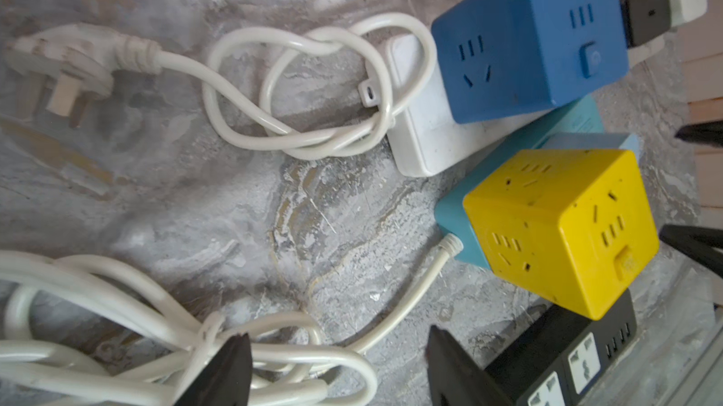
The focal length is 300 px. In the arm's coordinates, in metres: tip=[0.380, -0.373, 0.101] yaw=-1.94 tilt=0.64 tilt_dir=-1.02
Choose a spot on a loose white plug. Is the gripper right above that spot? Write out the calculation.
Loose white plug: at (64, 69)
Spot straight below the gripper: (278, 271)
Offset right in the picture ≈ -0.088 m
Offset up in the picture ≈ 0.088 m
Picture right, in the arm's axes = (cos(yaw), sin(yaw)) = (cos(-1.94), sin(-1.94)) = (-0.361, -0.933)
Picture up, in the arm's axes = (-sin(yaw), cos(yaw)) = (0.933, -0.361)
Move = offset right × picture right + offset up × picture up = -0.088 × (-0.361, -0.933) + 0.088 × (0.933, -0.361) = (0.114, 0.050) m
Goal = tip + move = (0.380, -0.373) + (0.114, 0.050) = (0.494, -0.323) m
Distance to move = √(0.114² + 0.050²) = 0.124 m
Lined up (within 0.02 m)? 0.124 ≥ 0.02, so no
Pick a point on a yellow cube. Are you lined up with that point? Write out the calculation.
Yellow cube: at (563, 224)
Spot straight below the gripper: (278, 271)
Offset right in the picture ≈ 0.104 m
Offset up in the picture ≈ 0.030 m
Picture right, in the arm's axes = (cos(yaw), sin(yaw)) = (cos(-1.94), sin(-1.94)) = (-0.361, -0.933)
Picture up, in the arm's axes = (-sin(yaw), cos(yaw)) = (0.933, -0.361)
Move = offset right × picture right + offset up × picture up = 0.104 × (-0.361, -0.933) + 0.030 × (0.933, -0.361) = (-0.010, -0.108) m
Goal = tip + move = (0.380, -0.373) + (-0.010, -0.108) = (0.370, -0.481) m
Distance to move = √((-0.010)² + (-0.108)²) = 0.108 m
Lined up (within 0.02 m)? 0.108 ≥ 0.02, so no
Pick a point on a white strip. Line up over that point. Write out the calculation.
White strip: at (423, 137)
Spot straight below the gripper: (278, 271)
Offset right in the picture ≈ 0.076 m
Offset up in the picture ≈ 0.071 m
Picture right, in the arm's axes = (cos(yaw), sin(yaw)) = (cos(-1.94), sin(-1.94)) = (-0.361, -0.933)
Picture up, in the arm's axes = (-sin(yaw), cos(yaw)) = (0.933, -0.361)
Move = offset right × picture right + offset up × picture up = 0.076 × (-0.361, -0.933) + 0.071 × (0.933, -0.361) = (0.039, -0.097) m
Goal = tip + move = (0.380, -0.373) + (0.039, -0.097) = (0.419, -0.470) m
Distance to move = √(0.039² + (-0.097)²) = 0.105 m
Already lined up (within 0.02 m)? 0.105 ≥ 0.02, so no
